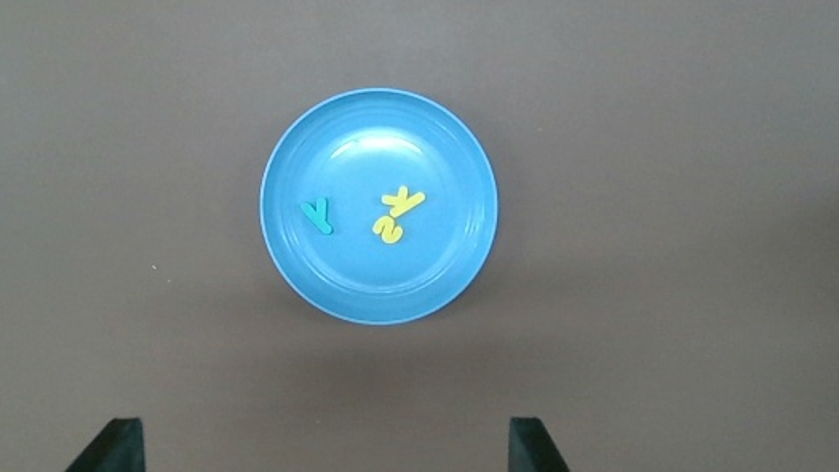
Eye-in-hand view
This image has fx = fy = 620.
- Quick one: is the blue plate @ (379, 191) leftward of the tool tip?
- No.
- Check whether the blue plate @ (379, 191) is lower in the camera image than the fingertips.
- No.
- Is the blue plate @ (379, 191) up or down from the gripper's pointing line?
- Up.
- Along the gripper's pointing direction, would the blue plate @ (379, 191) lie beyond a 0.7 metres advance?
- No.
